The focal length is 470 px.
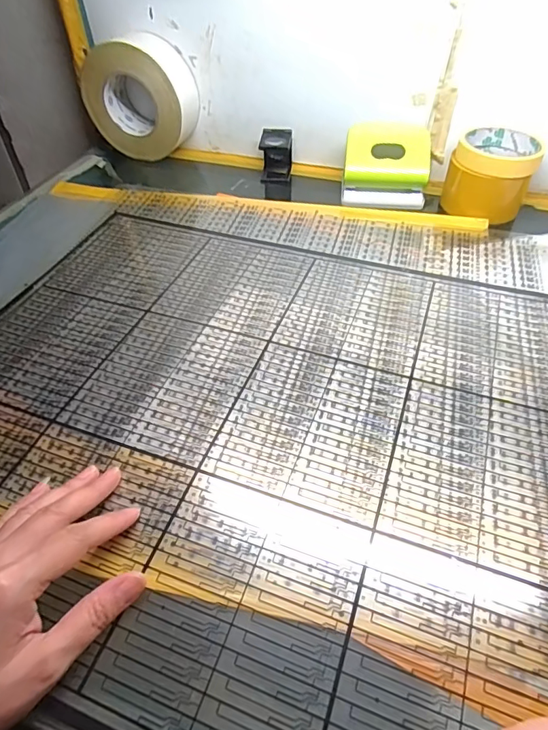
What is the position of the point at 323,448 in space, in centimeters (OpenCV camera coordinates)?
(3.5, 6.0, 33.6)

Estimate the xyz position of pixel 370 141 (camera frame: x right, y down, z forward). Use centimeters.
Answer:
(11.6, -26.8, 56.7)

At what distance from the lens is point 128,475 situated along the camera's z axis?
1.066 feet

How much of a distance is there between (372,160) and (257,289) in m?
0.237

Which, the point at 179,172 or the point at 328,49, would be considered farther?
the point at 179,172

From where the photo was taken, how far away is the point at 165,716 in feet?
0.767

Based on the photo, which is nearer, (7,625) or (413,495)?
(7,625)

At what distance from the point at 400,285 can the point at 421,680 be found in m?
0.333

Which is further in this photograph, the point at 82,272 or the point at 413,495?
the point at 82,272

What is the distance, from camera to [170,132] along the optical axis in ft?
2.112

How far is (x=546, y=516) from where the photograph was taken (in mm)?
298

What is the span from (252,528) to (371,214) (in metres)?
0.408

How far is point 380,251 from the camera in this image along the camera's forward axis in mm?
510

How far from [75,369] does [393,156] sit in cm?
43.1

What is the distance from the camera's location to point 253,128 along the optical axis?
2.142 ft

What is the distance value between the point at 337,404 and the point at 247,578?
144 mm

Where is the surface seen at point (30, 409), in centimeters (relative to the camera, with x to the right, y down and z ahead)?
(-18.8, 3.4, 36.6)

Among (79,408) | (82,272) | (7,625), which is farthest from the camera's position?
(82,272)

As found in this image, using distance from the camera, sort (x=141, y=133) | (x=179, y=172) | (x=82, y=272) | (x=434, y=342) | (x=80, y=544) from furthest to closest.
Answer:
(x=179, y=172)
(x=141, y=133)
(x=82, y=272)
(x=434, y=342)
(x=80, y=544)

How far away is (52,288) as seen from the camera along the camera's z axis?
1.563 feet

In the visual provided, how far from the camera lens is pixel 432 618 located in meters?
0.259

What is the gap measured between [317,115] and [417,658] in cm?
61.2

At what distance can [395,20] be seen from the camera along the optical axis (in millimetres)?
529
